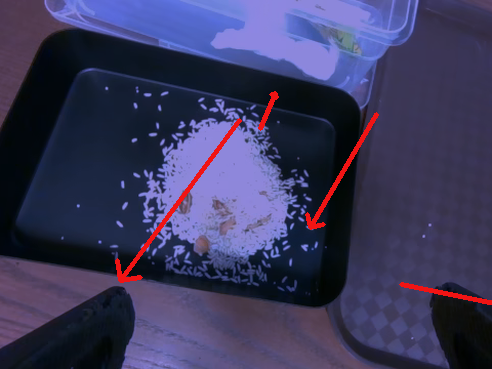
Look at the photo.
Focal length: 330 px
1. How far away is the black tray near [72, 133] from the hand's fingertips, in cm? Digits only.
27.6
